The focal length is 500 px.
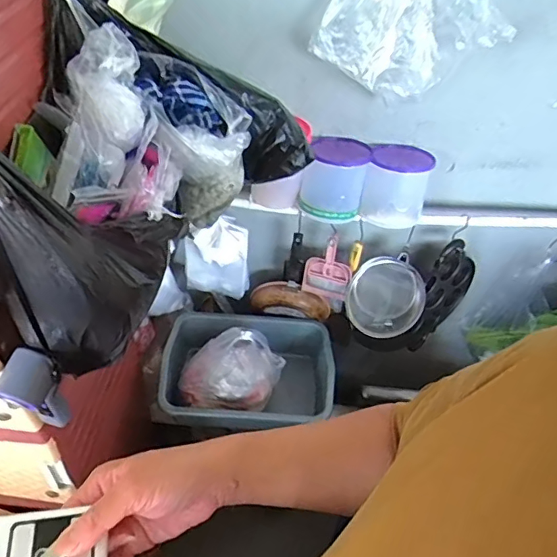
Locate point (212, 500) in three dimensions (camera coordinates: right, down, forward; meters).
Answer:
(-0.053, 0.180, 0.405)

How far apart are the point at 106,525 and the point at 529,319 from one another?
4.260ft

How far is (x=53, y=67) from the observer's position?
627 mm

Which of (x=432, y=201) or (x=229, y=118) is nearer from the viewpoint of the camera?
(x=229, y=118)

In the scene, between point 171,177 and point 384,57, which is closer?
point 171,177

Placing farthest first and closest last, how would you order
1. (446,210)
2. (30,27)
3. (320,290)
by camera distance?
(320,290)
(446,210)
(30,27)

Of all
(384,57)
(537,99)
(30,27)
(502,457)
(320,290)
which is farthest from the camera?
(320,290)

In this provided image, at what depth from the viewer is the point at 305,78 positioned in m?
1.076

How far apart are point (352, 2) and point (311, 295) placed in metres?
0.711

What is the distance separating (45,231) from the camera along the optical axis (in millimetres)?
500

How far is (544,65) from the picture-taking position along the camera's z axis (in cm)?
98.2

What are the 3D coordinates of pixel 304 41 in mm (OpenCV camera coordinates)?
(52, -477, 1003)

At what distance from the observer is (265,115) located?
72.4 centimetres

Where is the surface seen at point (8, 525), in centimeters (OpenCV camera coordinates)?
(-18.7, 17.1, 34.6)

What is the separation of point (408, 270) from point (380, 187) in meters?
0.248

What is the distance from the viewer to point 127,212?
23.52 inches

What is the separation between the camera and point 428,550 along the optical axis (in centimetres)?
24.0

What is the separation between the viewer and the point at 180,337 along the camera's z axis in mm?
1369

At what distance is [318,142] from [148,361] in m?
0.752

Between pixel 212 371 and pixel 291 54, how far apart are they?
0.730m

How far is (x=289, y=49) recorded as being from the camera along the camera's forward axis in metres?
1.020

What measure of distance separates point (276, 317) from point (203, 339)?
215 mm

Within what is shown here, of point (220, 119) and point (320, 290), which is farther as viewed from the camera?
point (320, 290)
